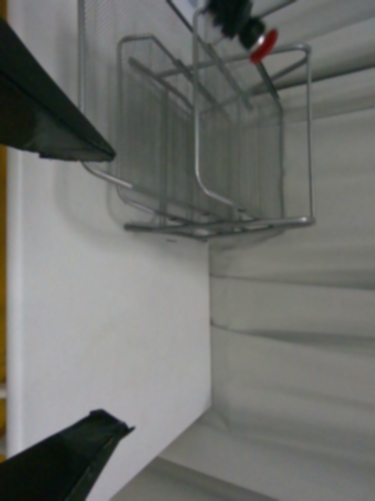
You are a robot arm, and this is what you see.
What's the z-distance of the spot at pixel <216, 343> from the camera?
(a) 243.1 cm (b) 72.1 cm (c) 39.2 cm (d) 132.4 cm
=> b
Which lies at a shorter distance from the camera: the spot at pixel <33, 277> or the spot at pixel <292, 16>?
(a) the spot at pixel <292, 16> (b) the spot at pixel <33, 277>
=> b
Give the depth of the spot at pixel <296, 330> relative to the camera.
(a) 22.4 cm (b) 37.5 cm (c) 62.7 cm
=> c
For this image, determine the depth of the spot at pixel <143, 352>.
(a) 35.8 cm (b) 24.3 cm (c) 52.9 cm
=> c
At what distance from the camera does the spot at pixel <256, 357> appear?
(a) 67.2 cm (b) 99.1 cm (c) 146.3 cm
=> a
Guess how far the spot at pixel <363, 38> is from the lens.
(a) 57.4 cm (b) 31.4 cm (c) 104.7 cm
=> a
